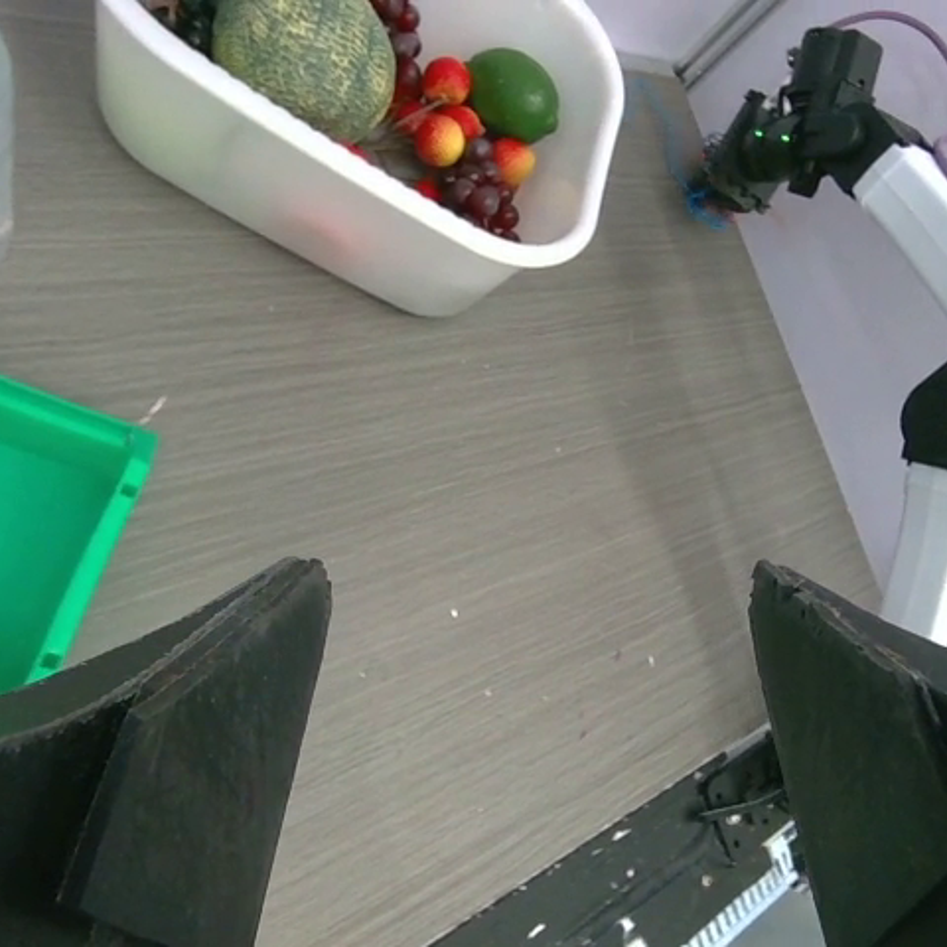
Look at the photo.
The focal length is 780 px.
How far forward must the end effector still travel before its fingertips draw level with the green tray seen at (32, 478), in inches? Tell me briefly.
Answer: 7.8 inches forward.
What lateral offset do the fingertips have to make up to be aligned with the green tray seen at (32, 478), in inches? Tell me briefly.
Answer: It comes to 11.4 inches left.
